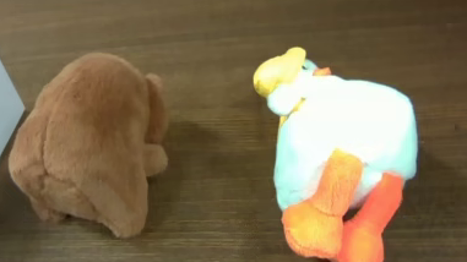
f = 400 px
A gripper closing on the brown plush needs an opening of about 0.095 m.
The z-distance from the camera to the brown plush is 0.214 m.
